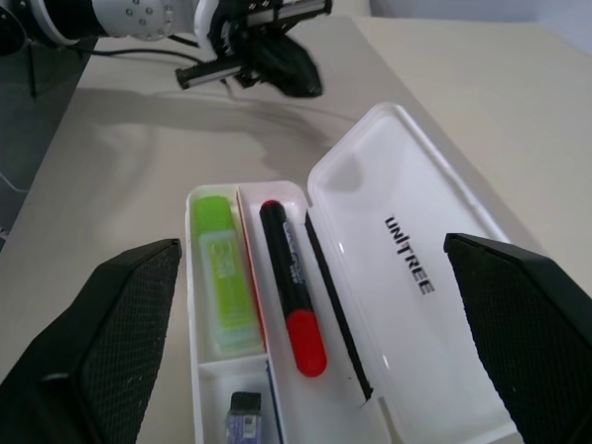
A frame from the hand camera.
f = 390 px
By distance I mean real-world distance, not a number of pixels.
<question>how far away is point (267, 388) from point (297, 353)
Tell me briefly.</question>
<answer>2.4 cm or so.</answer>
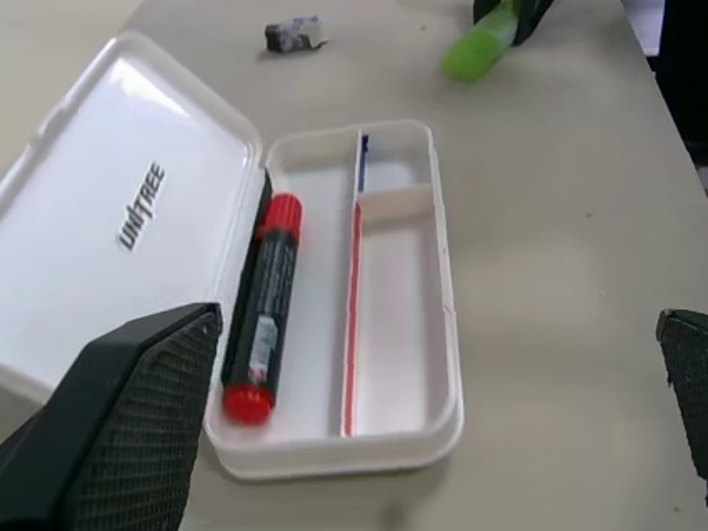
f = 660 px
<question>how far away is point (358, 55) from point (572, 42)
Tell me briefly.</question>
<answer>13.8 cm or so.</answer>
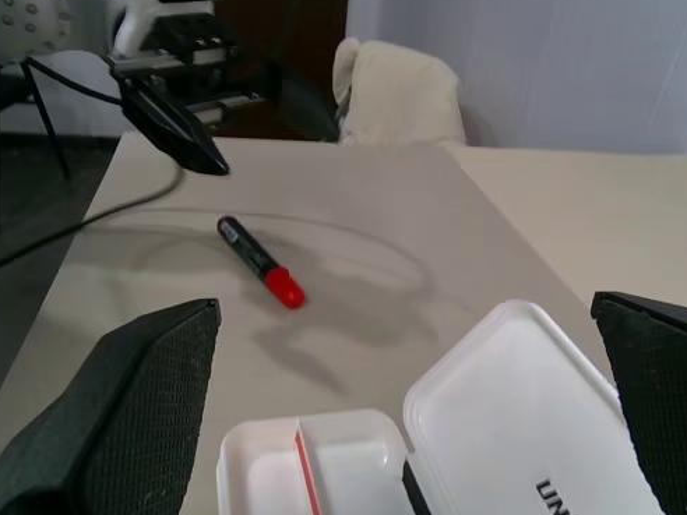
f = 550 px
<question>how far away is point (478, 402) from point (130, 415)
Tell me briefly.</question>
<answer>18.5 cm or so.</answer>
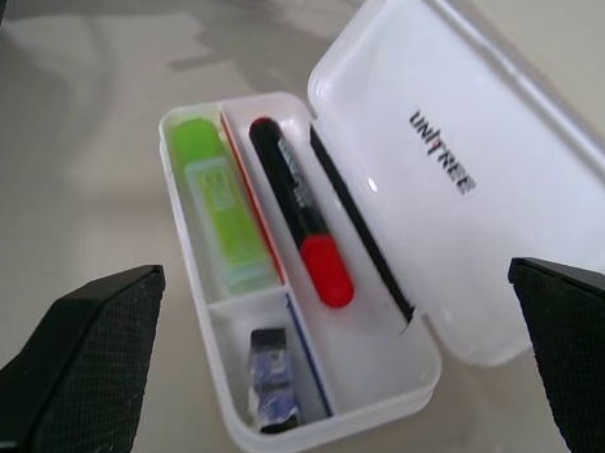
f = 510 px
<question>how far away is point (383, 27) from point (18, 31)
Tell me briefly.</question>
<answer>28.4 cm or so.</answer>
